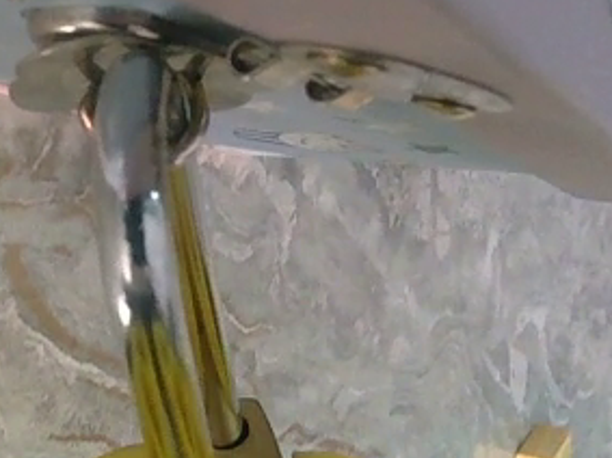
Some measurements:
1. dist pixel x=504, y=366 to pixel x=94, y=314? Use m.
Looks like 0.221 m.
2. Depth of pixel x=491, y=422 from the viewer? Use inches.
Estimated at 12.4 in.
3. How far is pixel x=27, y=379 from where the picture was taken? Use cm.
Depth: 11.9 cm.
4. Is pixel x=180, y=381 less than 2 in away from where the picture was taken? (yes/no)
no
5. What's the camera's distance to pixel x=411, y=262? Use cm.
Roughly 23.0 cm from the viewpoint.
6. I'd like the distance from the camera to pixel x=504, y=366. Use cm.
Its depth is about 32.1 cm.
